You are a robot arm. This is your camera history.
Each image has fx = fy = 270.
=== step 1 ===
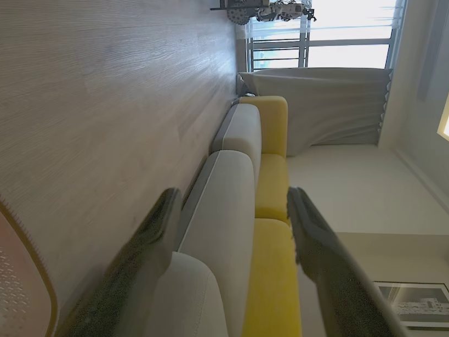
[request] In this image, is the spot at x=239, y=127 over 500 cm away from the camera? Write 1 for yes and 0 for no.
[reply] 0
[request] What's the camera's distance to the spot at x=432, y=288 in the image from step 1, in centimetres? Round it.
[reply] Roughly 211 cm.
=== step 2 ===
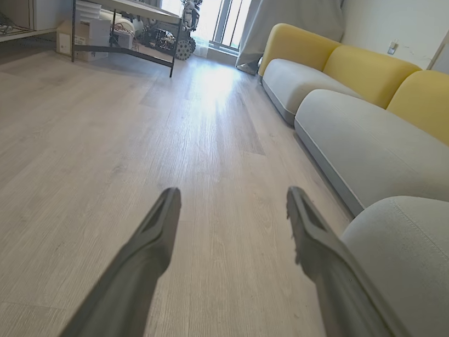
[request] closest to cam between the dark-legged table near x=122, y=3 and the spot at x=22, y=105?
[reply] The spot at x=22, y=105.
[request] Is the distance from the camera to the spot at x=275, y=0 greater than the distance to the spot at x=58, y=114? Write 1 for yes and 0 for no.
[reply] 1
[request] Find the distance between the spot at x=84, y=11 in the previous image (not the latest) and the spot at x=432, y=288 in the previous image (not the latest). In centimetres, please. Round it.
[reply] Roughly 291 cm.
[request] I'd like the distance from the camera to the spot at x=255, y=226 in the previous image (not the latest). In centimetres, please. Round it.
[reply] Roughly 201 cm.
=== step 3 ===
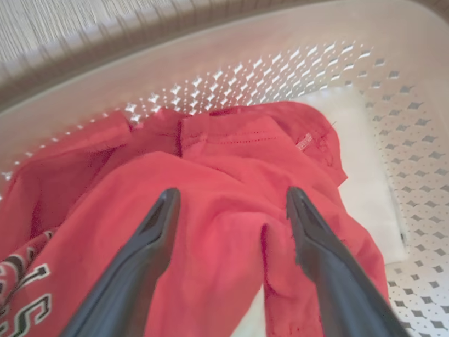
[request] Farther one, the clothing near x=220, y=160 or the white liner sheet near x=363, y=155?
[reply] The white liner sheet.
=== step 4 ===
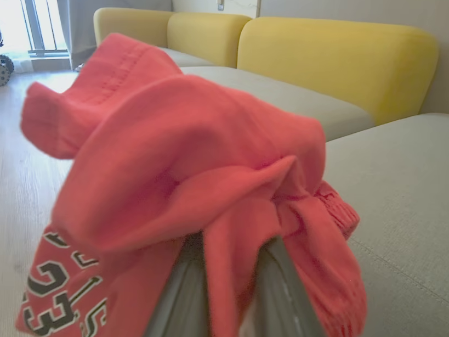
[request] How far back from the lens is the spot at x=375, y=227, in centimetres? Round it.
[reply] Roughly 42 cm.
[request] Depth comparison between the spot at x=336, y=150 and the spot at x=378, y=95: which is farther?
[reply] The spot at x=378, y=95.
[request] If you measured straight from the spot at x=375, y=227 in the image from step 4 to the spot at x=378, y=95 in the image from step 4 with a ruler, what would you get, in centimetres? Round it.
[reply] Roughly 86 cm.
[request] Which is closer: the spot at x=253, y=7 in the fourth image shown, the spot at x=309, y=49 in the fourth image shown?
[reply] The spot at x=309, y=49 in the fourth image shown.
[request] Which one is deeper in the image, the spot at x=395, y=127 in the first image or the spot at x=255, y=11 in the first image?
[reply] The spot at x=395, y=127 in the first image.
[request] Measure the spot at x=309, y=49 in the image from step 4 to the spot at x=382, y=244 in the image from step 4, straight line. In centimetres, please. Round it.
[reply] Roughly 116 cm.
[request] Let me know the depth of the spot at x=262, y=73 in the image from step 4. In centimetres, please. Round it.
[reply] Roughly 162 cm.
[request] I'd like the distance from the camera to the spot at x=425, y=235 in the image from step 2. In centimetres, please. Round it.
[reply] Roughly 49 cm.
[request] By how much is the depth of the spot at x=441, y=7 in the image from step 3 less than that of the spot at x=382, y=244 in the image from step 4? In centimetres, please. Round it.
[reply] 28 cm.
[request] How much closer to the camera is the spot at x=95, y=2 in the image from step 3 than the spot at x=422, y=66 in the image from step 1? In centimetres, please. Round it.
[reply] 304 cm.
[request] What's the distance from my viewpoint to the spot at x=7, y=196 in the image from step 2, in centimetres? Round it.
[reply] Roughly 74 cm.
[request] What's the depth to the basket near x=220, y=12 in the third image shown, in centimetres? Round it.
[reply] Roughly 10 cm.
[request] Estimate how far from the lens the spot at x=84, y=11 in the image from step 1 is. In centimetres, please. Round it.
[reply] Roughly 69 cm.
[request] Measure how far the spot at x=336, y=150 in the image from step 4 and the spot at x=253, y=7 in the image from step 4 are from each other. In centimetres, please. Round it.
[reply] Roughly 176 cm.
